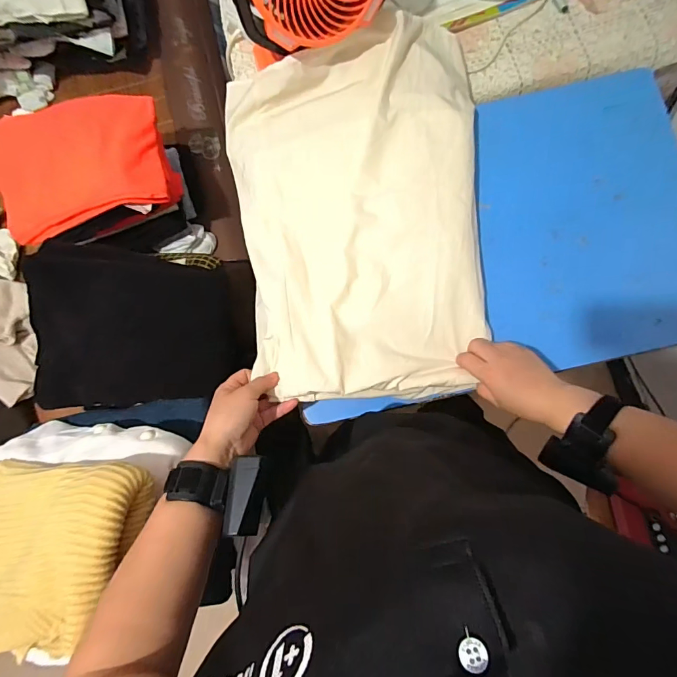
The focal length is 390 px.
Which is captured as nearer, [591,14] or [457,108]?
[457,108]

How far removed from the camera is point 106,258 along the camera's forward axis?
542 mm

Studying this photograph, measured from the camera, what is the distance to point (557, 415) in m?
0.385

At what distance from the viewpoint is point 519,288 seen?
0.537 m

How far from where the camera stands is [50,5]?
0.756m

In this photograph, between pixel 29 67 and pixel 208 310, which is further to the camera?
pixel 29 67

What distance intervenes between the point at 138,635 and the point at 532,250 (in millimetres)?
594

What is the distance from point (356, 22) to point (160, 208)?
484 millimetres

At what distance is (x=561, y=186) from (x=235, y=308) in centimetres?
55.1

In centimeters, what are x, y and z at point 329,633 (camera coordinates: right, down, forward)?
(-0.3, 11.6, 16.1)

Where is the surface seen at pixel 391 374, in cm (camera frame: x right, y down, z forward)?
(6.5, 4.2, 47.4)

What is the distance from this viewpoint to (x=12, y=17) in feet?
2.534

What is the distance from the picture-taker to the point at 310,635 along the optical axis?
0.531ft

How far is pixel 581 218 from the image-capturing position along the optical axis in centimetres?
52.4

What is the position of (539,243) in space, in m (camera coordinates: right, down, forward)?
(0.284, -0.135, 0.534)

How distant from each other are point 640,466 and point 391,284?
0.303 m

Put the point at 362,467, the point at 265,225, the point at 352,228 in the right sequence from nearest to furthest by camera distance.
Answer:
the point at 362,467 < the point at 352,228 < the point at 265,225

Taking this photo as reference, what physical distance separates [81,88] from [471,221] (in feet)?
3.635

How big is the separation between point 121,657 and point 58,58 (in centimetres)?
122.6

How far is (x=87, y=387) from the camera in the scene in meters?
0.564

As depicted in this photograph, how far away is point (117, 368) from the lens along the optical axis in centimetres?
58.6

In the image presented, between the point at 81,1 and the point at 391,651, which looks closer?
the point at 391,651

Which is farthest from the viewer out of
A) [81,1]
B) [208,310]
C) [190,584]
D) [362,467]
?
[81,1]
